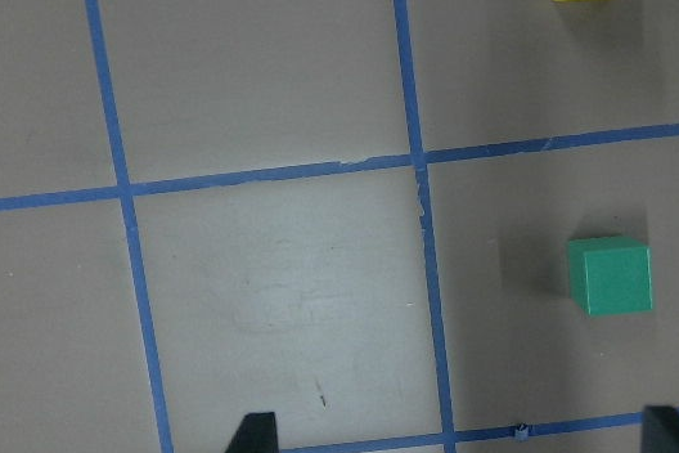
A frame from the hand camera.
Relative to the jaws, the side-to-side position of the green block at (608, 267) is 0.135 meters to the right.
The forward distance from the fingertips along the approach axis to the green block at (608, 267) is 0.279 meters.
